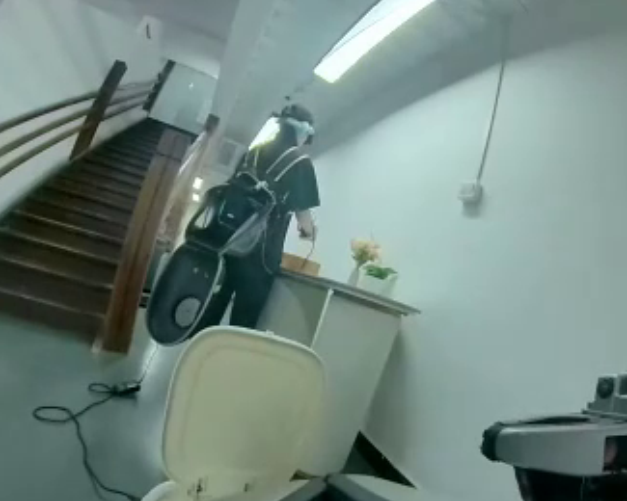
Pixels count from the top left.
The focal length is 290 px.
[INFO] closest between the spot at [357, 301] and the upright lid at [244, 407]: the upright lid at [244, 407]
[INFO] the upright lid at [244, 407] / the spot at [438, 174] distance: 161.1 cm
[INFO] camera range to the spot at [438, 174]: 158.4 cm
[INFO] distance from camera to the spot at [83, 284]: 181.2 cm
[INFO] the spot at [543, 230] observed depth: 93.2 cm
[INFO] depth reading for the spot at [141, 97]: 489.1 cm
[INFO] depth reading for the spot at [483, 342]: 96.4 cm
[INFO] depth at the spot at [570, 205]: 86.7 cm
